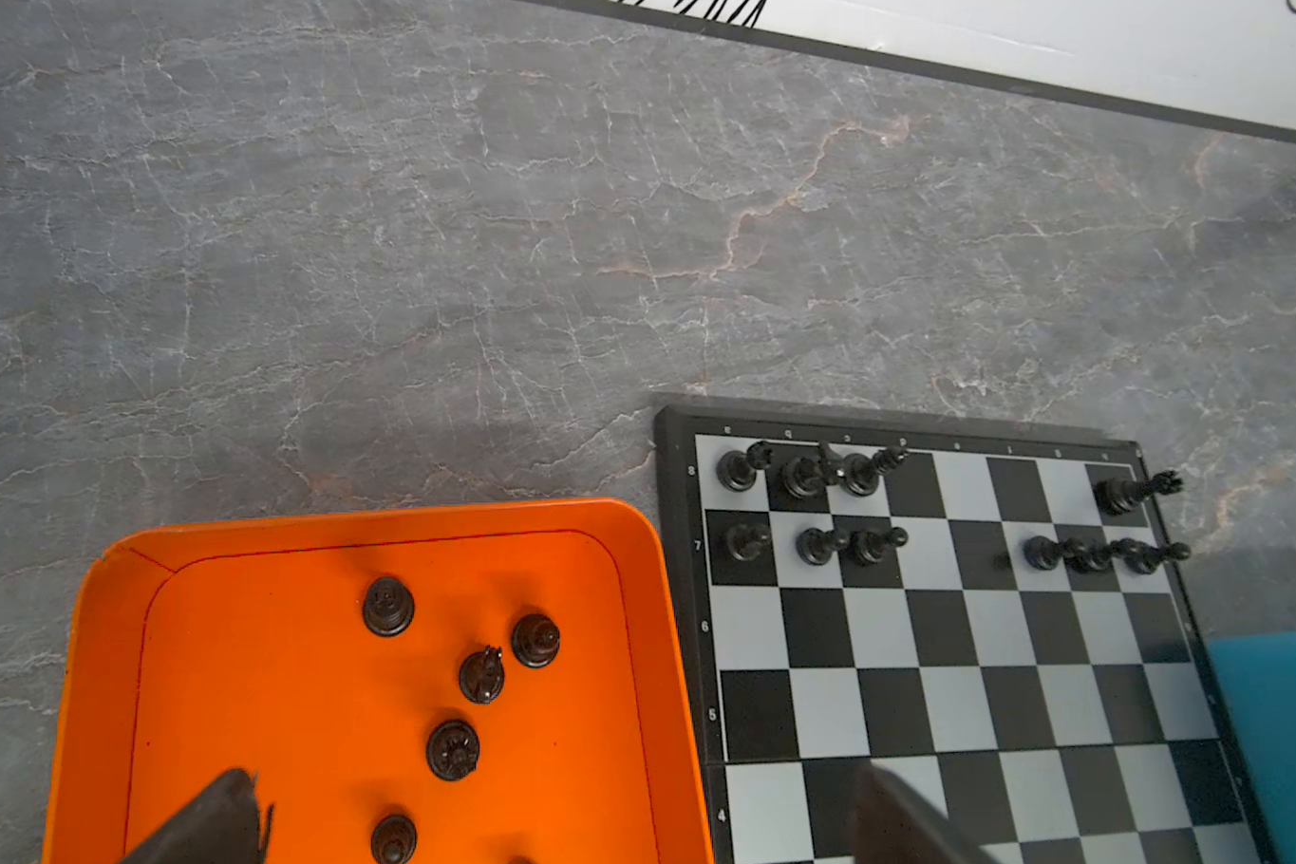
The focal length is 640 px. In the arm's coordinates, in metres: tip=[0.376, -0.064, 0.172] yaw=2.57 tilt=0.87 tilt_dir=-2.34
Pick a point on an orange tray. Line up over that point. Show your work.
Orange tray: at (89, 644)
Where the gripper would land: (461, 748)
Gap right in the image ≈ -0.112 m
Gap up in the image ≈ 0.030 m
Image right, in the arm's axes = (cos(yaw), sin(yaw)) = (cos(2.57), sin(2.57)) = (-0.841, 0.541)
Image up, in the arm's axes = (-sin(yaw), cos(yaw)) = (-0.541, -0.841)
Move = gap right * image right + gap up * image up = -0.112 * (-0.841, 0.541) + 0.030 * (-0.541, -0.841) = (0.078, -0.086) m
New position = tip + move = (0.376, -0.064) + (0.078, -0.086) = (0.454, -0.150) m
Distance to move = sqrt(0.078^2 + (-0.086)^2) = 0.116 m
Lined up before the move (within 0.02 m)? 0.116 >= 0.02, so no
